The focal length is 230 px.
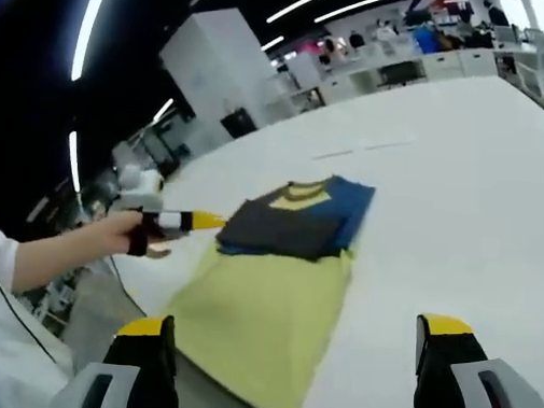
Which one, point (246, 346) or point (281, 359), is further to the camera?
point (246, 346)

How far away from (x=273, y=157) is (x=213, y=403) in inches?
30.04

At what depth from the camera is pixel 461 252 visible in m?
0.203

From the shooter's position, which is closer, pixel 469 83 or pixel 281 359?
pixel 281 359

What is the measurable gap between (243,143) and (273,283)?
1.133 m

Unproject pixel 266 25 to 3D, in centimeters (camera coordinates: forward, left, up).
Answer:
(503.7, 30.3, 509.2)

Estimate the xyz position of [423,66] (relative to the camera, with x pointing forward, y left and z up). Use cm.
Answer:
(151.6, -138.1, 135.3)

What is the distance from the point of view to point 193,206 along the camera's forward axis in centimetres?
90.2

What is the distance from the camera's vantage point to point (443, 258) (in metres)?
0.214

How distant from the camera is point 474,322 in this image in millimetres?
135

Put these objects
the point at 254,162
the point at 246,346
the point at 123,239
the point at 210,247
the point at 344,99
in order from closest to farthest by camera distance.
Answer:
the point at 246,346
the point at 123,239
the point at 210,247
the point at 254,162
the point at 344,99

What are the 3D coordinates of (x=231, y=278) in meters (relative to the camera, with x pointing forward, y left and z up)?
(0.407, 0.078, -0.137)

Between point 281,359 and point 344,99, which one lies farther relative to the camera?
point 344,99

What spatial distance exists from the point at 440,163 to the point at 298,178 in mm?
348

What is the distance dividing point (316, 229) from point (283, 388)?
0.838 feet

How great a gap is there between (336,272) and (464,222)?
0.198m

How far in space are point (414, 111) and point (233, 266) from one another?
67.7 cm

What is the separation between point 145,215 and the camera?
1.041 ft

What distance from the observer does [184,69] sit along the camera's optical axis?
2.902 metres

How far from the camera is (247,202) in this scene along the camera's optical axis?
601mm

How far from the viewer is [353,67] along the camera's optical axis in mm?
2192

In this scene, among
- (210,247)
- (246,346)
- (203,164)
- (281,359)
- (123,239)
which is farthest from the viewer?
(203,164)

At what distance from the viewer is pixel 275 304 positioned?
1.004ft
